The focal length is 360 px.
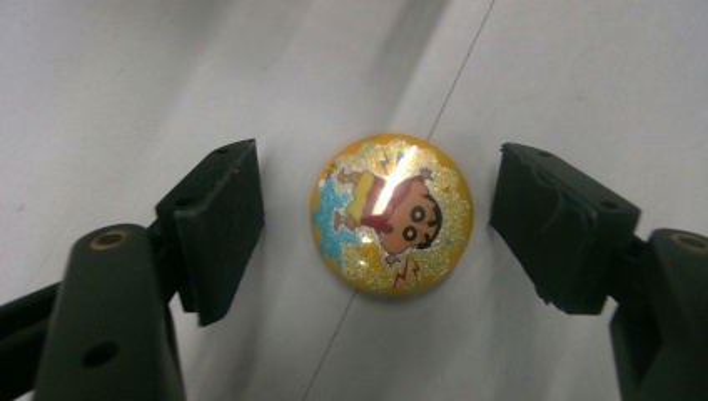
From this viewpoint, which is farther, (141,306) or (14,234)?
(14,234)

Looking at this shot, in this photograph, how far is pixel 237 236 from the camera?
79 millimetres

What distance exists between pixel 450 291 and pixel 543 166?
43mm

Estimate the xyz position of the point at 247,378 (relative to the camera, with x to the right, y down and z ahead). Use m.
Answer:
(-0.028, 0.047, 0.096)

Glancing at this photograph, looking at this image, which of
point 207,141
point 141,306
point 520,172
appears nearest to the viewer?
point 141,306

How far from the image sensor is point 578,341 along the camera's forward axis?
0.10 metres

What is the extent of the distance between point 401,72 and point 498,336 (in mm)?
81

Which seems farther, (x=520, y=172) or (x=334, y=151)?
(x=334, y=151)

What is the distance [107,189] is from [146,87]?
0.03 metres

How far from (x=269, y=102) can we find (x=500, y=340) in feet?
0.31

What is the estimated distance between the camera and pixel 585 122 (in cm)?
11.0

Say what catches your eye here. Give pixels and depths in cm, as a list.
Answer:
- round yellow glittery badge (393, 214): 9.5 cm

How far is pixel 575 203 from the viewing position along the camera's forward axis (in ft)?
0.21

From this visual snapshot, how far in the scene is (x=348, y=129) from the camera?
106 millimetres

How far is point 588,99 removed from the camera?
112 millimetres

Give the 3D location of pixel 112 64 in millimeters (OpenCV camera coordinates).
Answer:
(-72, -41, 107)

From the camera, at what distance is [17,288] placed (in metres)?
0.10

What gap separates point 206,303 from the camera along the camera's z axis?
6.9 cm
